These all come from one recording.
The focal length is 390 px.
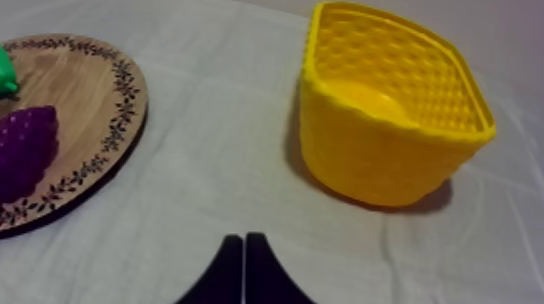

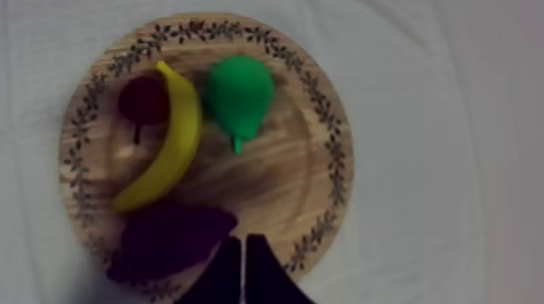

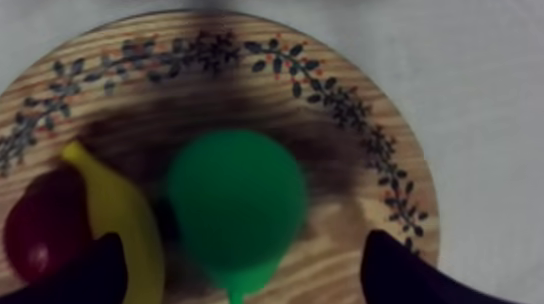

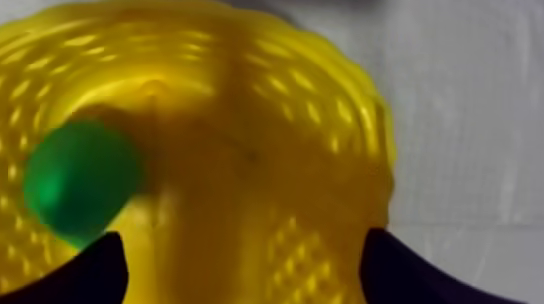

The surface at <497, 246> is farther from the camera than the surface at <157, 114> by 76 mm.
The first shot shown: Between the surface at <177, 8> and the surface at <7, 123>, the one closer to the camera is the surface at <7, 123>.
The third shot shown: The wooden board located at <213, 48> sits 180 mm from the camera.
